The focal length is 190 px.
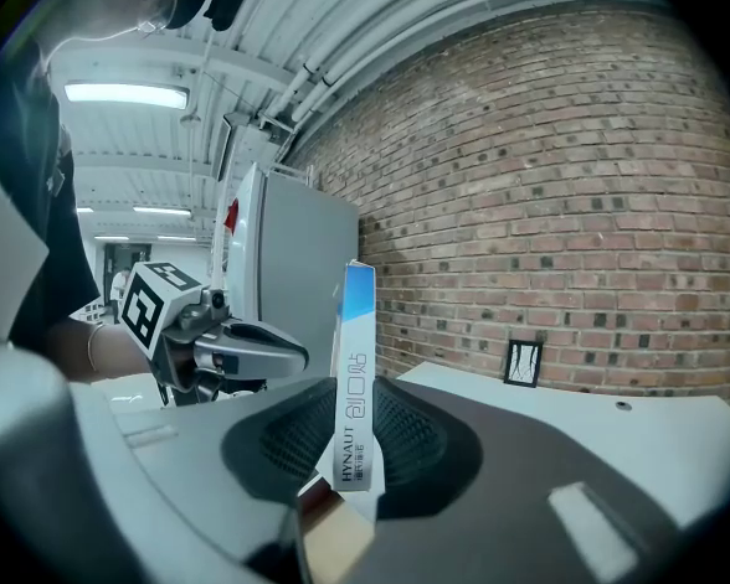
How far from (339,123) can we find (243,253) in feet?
4.32

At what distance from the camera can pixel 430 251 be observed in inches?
29.81

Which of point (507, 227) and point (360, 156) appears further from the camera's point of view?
point (360, 156)

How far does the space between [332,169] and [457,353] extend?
55.19 inches

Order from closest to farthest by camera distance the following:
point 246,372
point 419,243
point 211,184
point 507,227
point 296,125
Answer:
point 246,372 → point 507,227 → point 419,243 → point 296,125 → point 211,184

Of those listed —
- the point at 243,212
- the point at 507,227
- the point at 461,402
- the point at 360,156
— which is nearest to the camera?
the point at 461,402

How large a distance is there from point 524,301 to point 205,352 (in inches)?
30.36

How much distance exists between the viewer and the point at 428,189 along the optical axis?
73.7 cm

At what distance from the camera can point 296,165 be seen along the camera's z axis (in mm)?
1647

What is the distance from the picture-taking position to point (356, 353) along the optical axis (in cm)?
11.4

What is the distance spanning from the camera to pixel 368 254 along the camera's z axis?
1005mm

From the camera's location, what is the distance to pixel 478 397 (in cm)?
48.2

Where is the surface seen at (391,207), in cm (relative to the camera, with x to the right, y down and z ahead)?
(13.5, -42.0, 88.1)

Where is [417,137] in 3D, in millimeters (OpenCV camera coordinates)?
(262, -751, 738)

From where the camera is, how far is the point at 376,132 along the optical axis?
0.91m

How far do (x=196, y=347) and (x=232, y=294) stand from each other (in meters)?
0.77

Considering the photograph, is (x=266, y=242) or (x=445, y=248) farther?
(x=445, y=248)

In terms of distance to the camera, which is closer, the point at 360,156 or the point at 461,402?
the point at 461,402

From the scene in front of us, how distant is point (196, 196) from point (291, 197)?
3.58 m

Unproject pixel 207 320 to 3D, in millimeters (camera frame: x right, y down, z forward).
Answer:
(-158, 30, 155)

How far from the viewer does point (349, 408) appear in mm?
103

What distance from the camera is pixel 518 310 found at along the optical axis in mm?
533

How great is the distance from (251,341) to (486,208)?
0.78 m
